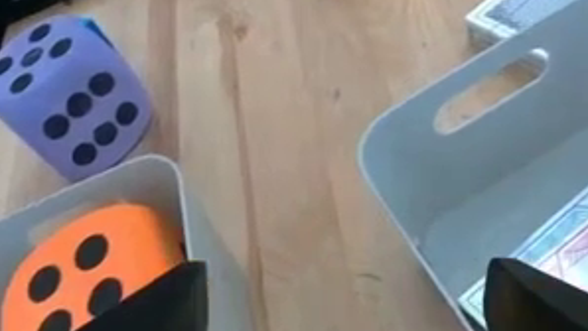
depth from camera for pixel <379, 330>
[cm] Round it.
29 cm
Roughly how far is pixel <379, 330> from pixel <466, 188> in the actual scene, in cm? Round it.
8 cm
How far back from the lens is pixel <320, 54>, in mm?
425 mm
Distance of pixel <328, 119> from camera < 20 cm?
nope
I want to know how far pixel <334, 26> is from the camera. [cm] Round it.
44 cm
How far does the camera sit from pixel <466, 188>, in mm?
310 mm
